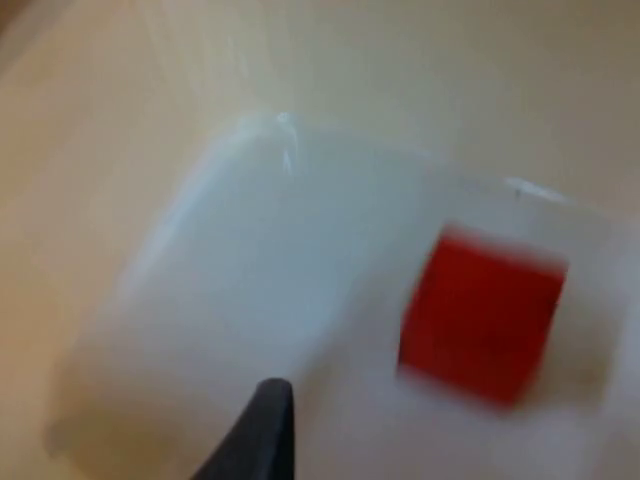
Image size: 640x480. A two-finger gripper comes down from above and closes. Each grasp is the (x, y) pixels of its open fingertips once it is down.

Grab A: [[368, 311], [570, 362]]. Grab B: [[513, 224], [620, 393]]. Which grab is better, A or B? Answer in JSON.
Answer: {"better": "A", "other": "slips"}

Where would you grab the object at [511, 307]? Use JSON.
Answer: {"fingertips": [[385, 300], [560, 359]]}

